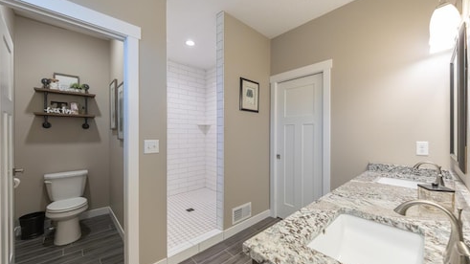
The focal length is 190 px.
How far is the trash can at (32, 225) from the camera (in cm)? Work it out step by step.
Edge pixels: (32, 212), (32, 238)
Physical size ≈ 29.1 cm
Size in the image = 238 − 212 = 26 px
Depth = focal length × physical size ÷ size in the image = 190 × 29.1 ÷ 26 = 212.7 cm
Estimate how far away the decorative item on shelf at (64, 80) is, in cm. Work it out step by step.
Edge pixels: (52, 78), (79, 82)
Physical size ≈ 35.3 cm
Size in the image = √((79 − 52)² + (82 − 78)²) = 27 px
Depth = focal length × physical size ÷ size in the image = 190 × 35.3 ÷ 27 = 248.4 cm
